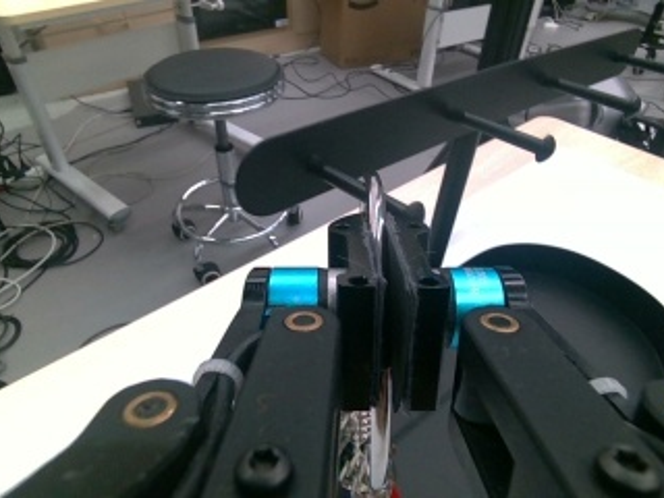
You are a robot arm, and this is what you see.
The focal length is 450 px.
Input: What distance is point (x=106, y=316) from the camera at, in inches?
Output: Close to 44.3 inches.
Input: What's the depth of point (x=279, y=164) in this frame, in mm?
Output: 132 millimetres.
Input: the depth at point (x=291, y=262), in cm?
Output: I'd estimate 39.5 centimetres.
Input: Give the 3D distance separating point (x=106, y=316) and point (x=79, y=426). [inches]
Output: Estimated: 37.6 inches.
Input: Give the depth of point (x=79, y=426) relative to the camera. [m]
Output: Depth: 0.267 metres.
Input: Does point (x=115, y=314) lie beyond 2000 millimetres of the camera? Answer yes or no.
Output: No
